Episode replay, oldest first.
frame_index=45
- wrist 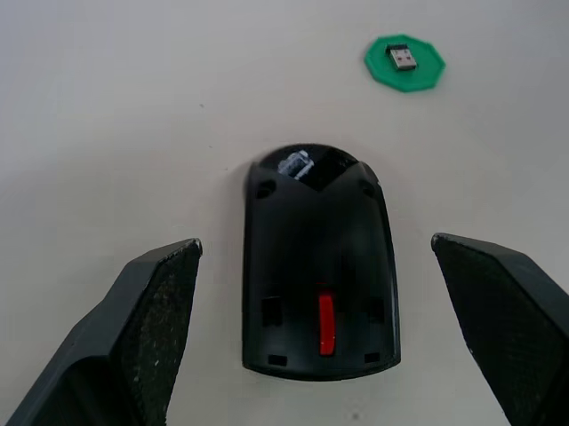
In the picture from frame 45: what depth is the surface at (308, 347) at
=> 4.8 inches
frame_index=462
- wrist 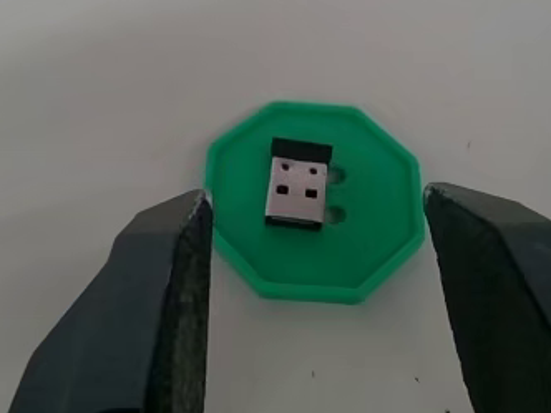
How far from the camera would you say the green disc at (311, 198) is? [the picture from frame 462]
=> 5.4 inches
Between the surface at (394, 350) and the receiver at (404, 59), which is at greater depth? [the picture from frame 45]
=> the receiver at (404, 59)
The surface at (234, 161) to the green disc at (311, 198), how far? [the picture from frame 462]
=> 0.8 inches
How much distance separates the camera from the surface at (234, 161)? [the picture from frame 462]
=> 5.7 inches
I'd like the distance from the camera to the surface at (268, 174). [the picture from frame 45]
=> 6.1 inches
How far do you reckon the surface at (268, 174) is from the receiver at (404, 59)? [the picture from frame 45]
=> 4.8 inches
